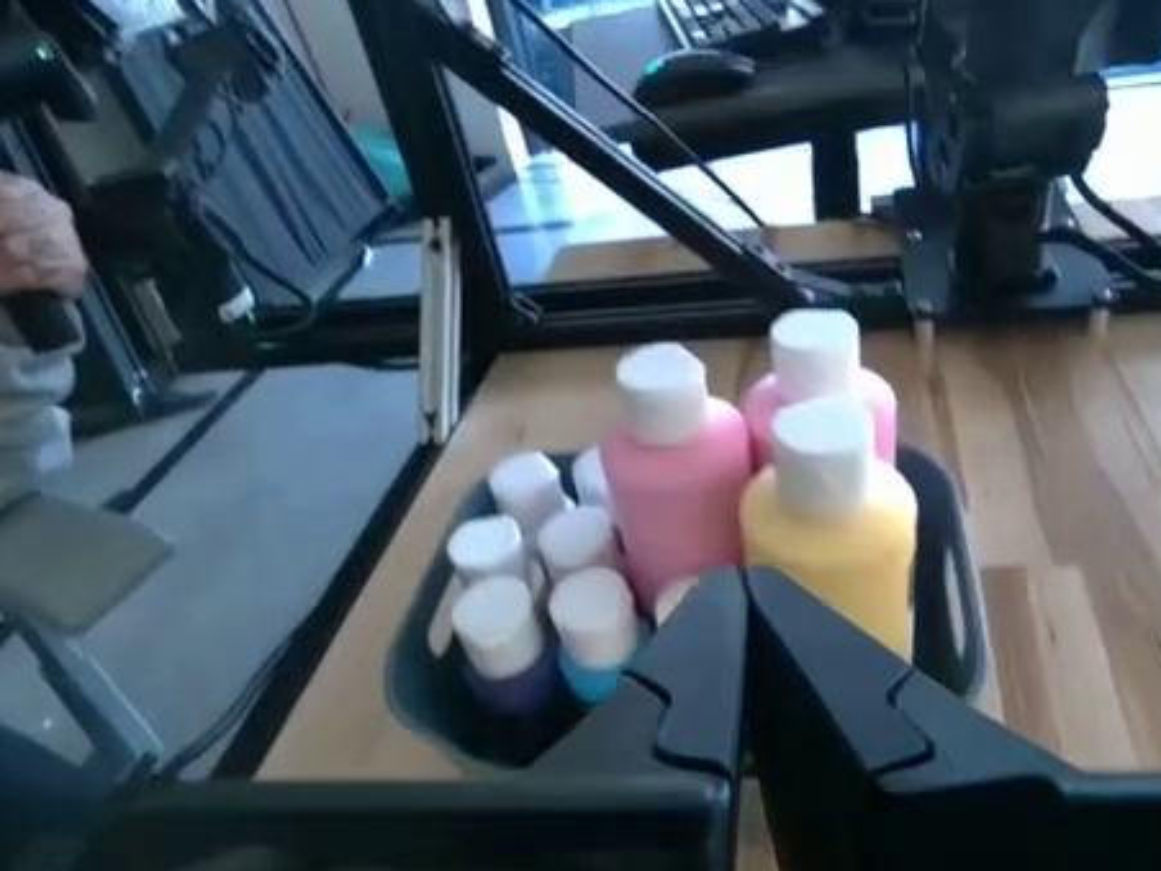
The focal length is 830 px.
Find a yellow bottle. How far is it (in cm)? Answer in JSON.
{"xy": [830, 507], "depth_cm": 22.4}
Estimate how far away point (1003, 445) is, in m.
0.454
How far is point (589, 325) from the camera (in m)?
0.600
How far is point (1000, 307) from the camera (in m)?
0.530
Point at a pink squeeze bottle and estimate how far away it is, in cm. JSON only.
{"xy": [676, 443], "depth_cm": 26.0}
